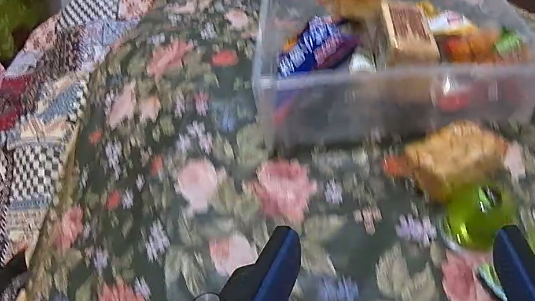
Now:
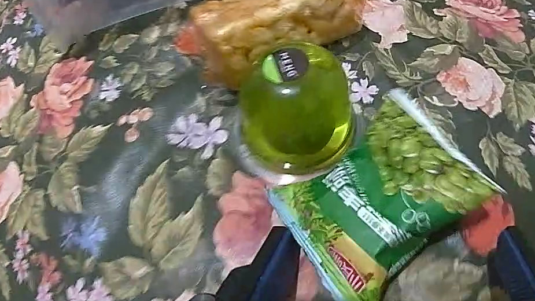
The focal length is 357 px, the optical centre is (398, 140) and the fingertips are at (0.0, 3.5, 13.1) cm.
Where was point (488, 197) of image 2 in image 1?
out of view
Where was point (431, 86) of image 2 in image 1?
out of view
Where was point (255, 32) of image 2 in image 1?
[457, 172]
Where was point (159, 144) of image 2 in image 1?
[390, 234]
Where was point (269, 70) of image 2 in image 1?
[484, 201]
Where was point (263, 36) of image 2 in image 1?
[461, 174]
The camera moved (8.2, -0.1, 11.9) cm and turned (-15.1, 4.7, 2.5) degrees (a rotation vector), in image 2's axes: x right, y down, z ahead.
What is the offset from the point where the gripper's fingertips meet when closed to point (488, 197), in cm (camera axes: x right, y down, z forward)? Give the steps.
Same point in image 1: out of view, so can't triangulate
Estimated depth ≈ 12.0 cm
Right of the camera = (x - centre x) · depth / focal length = (488 - 398) · 12.0 / 357 = 3.0 cm
Down from the camera = (y - centre y) · depth / focal length = (197 - 140) · 12.0 / 357 = 1.9 cm
Offset = (right, down, depth) - fingertips = (3.0, 1.9, 12.0) - (0.0, 3.5, 13.1) = (3.0, -1.6, -1.1) cm
Would the fingertips close on that exact spot? maybe
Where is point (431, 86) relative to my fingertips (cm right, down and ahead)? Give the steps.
Same point in image 1: out of view, so can't triangulate
Estimated depth ≈ 17.2 cm
Right of the camera = (x - centre x) · depth / focal length = (431 - 398) · 17.2 / 357 = 1.6 cm
Down from the camera = (y - centre y) · depth / focal length = (86 - 140) · 17.2 / 357 = -2.6 cm
Offset = (right, down, depth) - fingertips = (1.6, -2.6, 17.2) - (0.0, 3.5, 13.1) = (1.6, -6.1, 4.1) cm
Would the fingertips close on that exact spot? no
